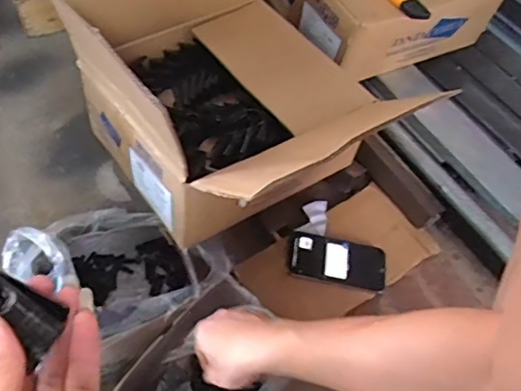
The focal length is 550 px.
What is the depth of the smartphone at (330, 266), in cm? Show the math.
Edges: (287, 251), (386, 272)
Actual size parallel to the image plane ~ 14.9 cm
Size in the image = sqrt((386 - 287)**2 + (272 - 251)**2) = 101 px
Distance = focal length * actual size / size in the image = 550 * 14.9 / 101 = 81.1 cm
